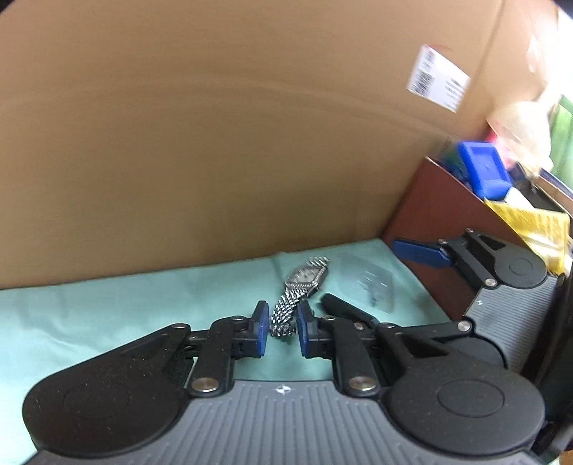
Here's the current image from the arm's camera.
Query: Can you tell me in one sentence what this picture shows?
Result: A black gripper reaches toward a small silvery, braided-looking object on a pale green surface, with a large brown box behind it.
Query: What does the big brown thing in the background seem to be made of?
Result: Cardboard.
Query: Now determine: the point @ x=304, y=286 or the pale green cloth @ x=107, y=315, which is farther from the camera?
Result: The point @ x=304, y=286
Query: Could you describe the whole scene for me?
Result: Black gripper parts fill the bottom and right of the view, around a small silvery, patterned object on a pale green surface. A large brown box stretches across the back, with a white label near its upper right. On the right, a dark reddish-brown box holds a jumble of colorful items, including blue and yellow ones.
